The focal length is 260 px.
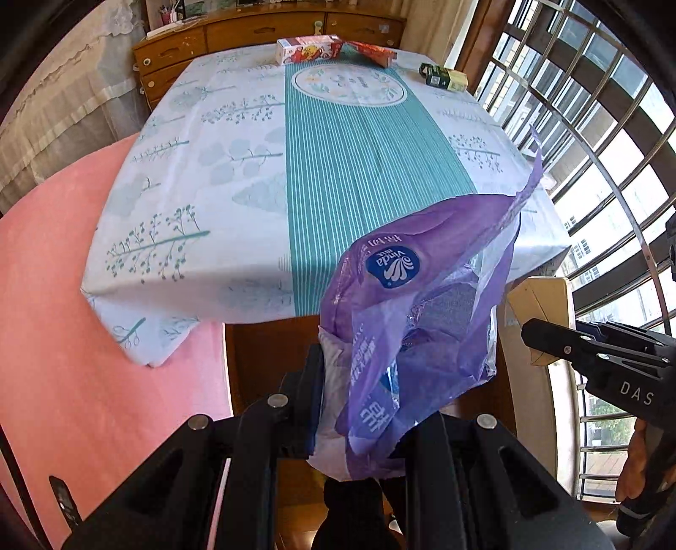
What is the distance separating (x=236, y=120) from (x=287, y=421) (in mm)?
363

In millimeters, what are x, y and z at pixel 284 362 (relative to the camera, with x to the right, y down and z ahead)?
(-168, 245, 799)

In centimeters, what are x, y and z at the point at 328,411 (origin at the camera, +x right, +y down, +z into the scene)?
(-0.3, 4.1, 7.8)

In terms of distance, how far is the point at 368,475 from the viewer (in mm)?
69

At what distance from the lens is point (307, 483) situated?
2.110 ft

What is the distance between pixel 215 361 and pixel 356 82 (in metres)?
0.553

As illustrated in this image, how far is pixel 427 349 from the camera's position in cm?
7.1

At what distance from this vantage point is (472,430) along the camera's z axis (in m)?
0.062

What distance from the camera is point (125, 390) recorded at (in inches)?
10.29

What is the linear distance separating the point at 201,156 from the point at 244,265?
0.548ft

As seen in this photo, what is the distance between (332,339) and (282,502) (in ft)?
2.823

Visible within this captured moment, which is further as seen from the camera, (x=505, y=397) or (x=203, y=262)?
(x=505, y=397)

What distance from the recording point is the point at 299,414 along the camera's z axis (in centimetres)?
7.1

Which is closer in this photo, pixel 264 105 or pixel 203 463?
pixel 203 463

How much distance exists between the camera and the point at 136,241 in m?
0.205

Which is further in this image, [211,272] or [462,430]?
[211,272]

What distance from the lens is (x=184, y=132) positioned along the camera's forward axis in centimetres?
27.2
